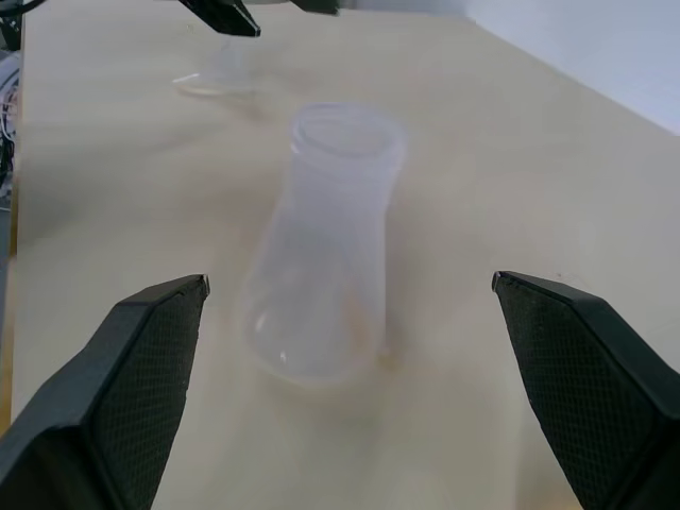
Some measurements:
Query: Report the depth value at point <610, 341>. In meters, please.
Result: Around 0.064 meters.
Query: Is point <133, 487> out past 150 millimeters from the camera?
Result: no
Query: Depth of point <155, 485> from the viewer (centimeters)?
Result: Point <155, 485> sits about 7.1 centimeters away.
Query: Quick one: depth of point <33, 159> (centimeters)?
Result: It's 28.8 centimeters away.
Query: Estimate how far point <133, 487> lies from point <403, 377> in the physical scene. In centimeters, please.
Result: Approximately 14.8 centimeters.
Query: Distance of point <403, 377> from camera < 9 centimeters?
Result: no
